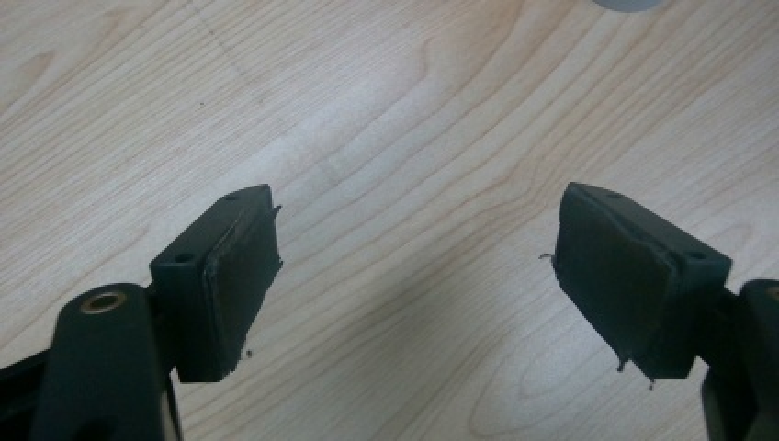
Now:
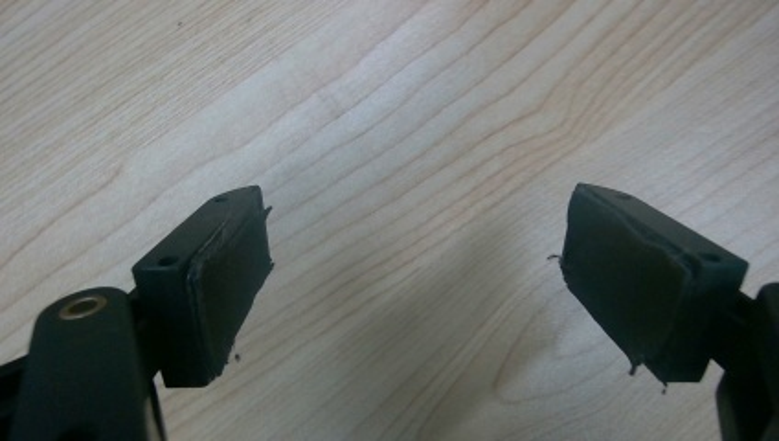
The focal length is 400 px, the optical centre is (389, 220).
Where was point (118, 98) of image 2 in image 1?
[147, 166]
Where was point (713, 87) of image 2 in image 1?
[654, 161]
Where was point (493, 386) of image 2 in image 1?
[468, 422]
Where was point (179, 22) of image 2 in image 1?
[201, 102]
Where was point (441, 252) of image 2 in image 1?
[424, 303]
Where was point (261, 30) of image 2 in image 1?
[271, 109]
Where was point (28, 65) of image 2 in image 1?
[72, 138]
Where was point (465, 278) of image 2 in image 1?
[444, 326]
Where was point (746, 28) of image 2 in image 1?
[679, 113]
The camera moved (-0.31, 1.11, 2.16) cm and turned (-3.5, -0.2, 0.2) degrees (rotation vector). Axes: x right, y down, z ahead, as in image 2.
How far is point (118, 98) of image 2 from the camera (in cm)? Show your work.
In image 1: (147, 166)
Lens distortion: small
With the camera's turn undone = (147, 166) rotated by (3.5, 0.2, -0.2) degrees = (146, 142)
Disparity in y = 142 − 98 = 44 px
Pixels from centre = 142 − 220 = -78 px
Depth = (focal length × move down − pixels from centre × move ahead) ÷ disparity = (400 × 1.11 − (-78) × 2.16) ÷ 44 = (444 − (-168.48)) ÷ 44 = 612.48 ÷ 44 = 13.9 cm
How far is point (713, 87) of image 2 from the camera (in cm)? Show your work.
In image 1: (654, 161)
Lens distortion: small
With the camera's turn undone = (654, 161) rotated by (3.5, 0.2, -0.2) degrees = (659, 135)
Disparity in x = 659 − 713 = -54 px
Pixels from centre = 659 − 389 = 270 px
Depth = (focal length × move right − pixels from centre × move ahead) ÷ disparity = (400 × (-0.31) − 270 × 2.16) ÷ (-54) = (-124 − 583.2) ÷ (-54) = -707.2 ÷ (-54) = 13.1 cm
